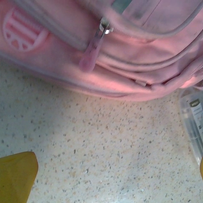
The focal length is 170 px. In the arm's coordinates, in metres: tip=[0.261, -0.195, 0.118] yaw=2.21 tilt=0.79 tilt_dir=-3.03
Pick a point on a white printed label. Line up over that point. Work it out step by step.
White printed label: at (198, 122)
Where the gripper would land: (76, 146)
Gap right in the image ~ 0.179 m
Gap up in the image ~ 0.031 m
Image right, in the arm's axes = (cos(yaw), sin(yaw)) = (cos(2.21), sin(2.21)) = (-0.597, 0.803)
Image up, in the arm's axes = (-sin(yaw), cos(yaw)) = (-0.803, -0.597)
Move = gap right * image right + gap up * image up = 0.179 * (-0.597, 0.803) + 0.031 * (-0.803, -0.597) = (-0.132, 0.125) m
Target = tip + move = (0.261, -0.195) + (-0.132, 0.125) = (0.129, -0.070) m
Length of the move = sqrt((-0.132)**2 + 0.125**2) = 0.182 m
Lined up to begin with (within 0.02 m)? 0.182 >= 0.02, so no
